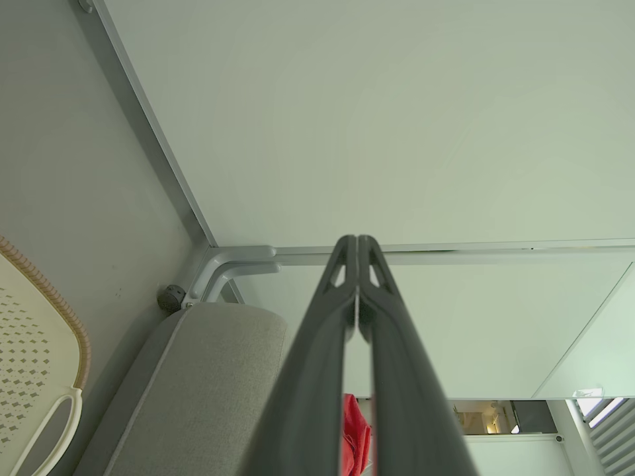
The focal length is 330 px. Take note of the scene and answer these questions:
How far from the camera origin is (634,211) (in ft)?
2.227

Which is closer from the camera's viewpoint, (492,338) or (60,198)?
(60,198)

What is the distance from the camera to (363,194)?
74.6cm

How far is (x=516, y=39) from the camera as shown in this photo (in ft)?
1.600

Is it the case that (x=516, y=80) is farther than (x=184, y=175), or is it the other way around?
(x=184, y=175)

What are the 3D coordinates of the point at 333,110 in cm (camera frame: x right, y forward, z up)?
(3.2, 61.7, 24.6)

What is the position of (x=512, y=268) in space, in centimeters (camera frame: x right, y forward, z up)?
(53.2, 84.4, -8.5)

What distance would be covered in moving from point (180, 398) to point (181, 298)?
0.288m

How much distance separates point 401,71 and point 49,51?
0.582 m

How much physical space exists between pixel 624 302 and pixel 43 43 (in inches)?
58.70

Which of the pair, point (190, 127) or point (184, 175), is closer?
point (190, 127)

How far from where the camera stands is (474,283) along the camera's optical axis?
90.4cm

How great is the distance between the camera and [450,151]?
0.645 m

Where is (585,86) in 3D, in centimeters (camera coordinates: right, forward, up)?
(47.6, 51.6, 26.9)

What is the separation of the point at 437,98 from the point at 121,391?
78.6 cm

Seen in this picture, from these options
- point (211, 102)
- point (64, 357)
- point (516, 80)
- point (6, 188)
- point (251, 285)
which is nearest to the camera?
point (64, 357)

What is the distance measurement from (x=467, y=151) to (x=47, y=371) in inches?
30.00

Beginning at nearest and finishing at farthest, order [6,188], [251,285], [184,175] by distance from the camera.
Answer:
[6,188], [184,175], [251,285]

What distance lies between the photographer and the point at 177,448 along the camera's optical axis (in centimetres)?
50.6

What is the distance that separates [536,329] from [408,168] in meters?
0.776

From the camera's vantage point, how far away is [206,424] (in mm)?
530

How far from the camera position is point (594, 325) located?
0.969 m

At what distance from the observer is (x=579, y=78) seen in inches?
20.04
